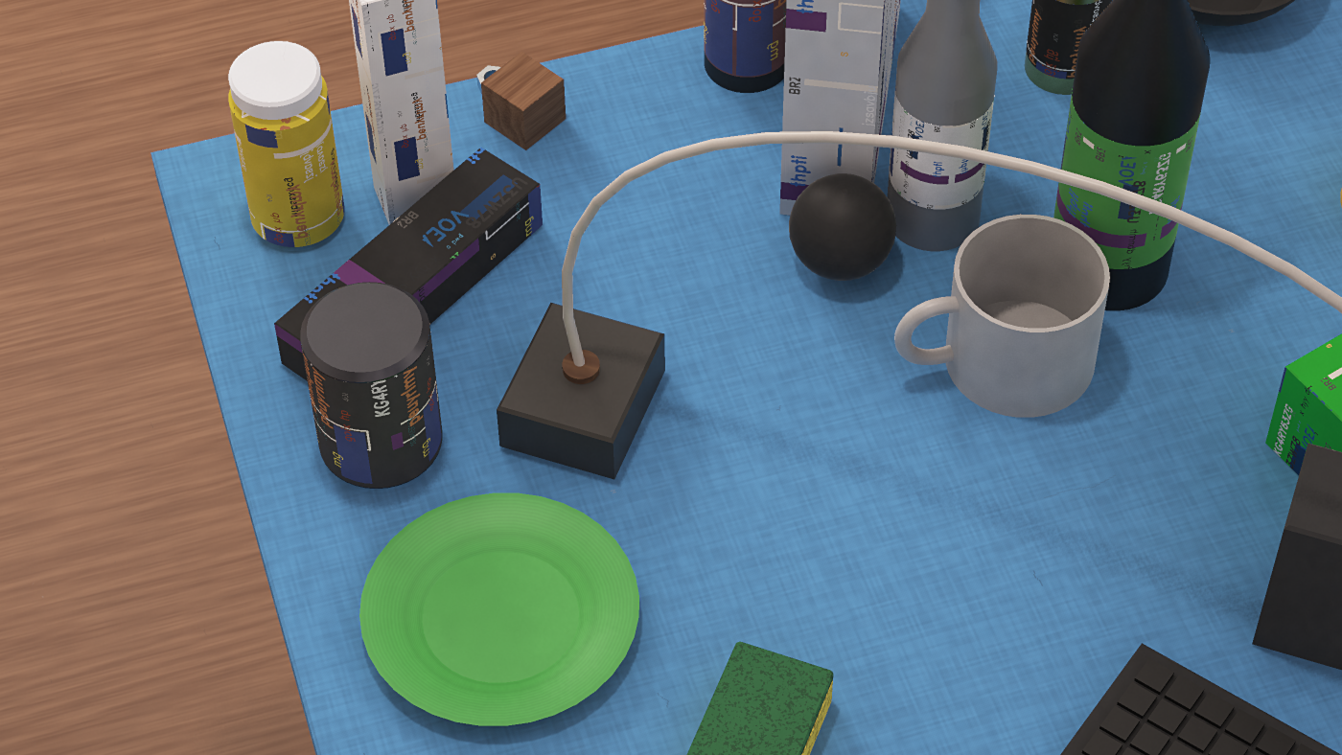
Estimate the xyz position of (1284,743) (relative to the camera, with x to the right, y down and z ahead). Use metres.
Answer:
(0.335, 0.200, 1.565)

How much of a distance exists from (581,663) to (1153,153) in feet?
1.458

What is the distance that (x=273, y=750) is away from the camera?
2.502 m

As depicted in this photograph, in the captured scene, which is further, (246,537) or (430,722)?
(246,537)

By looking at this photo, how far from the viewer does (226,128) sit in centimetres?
296.3

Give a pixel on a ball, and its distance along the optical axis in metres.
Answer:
(843, 227), 1.744 metres

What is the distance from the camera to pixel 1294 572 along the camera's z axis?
1.559 meters

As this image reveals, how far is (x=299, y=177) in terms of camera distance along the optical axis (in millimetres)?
1759

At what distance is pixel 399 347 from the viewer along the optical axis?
1.623 meters

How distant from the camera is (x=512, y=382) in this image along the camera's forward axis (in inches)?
66.78

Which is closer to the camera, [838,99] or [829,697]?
[829,697]

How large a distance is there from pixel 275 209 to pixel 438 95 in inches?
5.04

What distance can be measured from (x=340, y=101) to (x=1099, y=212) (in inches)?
55.97

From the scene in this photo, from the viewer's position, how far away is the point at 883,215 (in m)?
1.755

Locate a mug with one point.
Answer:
(1023, 292)

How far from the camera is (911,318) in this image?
169.2cm

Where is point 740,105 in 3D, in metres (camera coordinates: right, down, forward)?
(0.046, -0.179, 1.889)

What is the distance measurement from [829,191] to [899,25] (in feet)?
0.742

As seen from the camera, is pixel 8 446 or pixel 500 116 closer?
pixel 500 116
